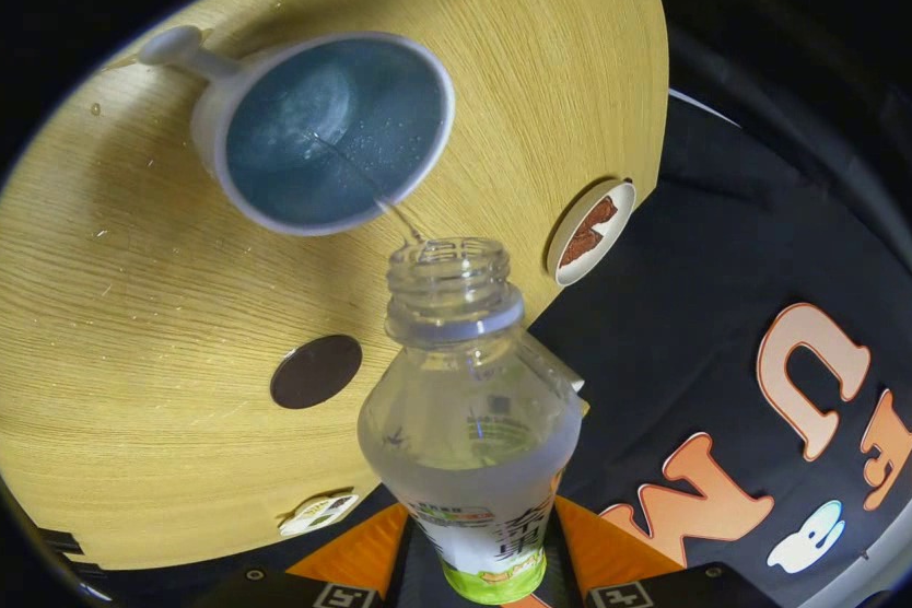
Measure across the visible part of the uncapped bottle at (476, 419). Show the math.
Real size ≈ 5.6 cm
Endpoints: (368, 397), (578, 440)
Size in pixels = √((578 − 368)² + (440 − 397)²) = 214 px
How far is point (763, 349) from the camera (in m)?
0.551
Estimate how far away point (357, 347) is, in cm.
37.8
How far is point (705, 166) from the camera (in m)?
0.636
